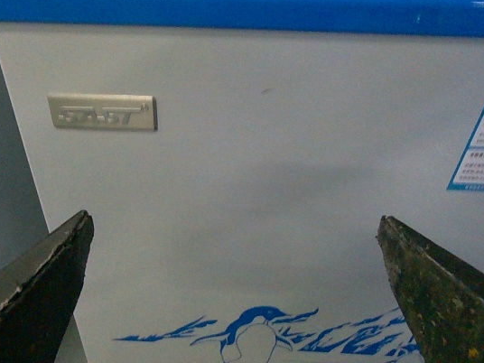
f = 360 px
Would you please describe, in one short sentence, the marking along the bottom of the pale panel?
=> It is a blue design of jagged, wave-like streaks around a rounded outline in the middle.
Depth of the point at column 253, row 340 from the viewer, in centimetres? Format: JSON
=> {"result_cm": 36.2}
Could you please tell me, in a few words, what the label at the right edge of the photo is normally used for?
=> Giving printed information
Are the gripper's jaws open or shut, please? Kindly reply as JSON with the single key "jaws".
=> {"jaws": "open"}
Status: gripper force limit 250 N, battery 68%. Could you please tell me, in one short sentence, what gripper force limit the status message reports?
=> The gripper force limit is 250 N.
Hand frame: the point at column 253, row 340's up/down offset from the tool axis, in centimetres? Format: JSON Positive means down.
=> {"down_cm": 27.8}
How far must the arm move sideways so the gripper is aligned with the point at column 253, row 340, in centimetres? Format: JSON Positive means right.
=> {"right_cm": 4.2}
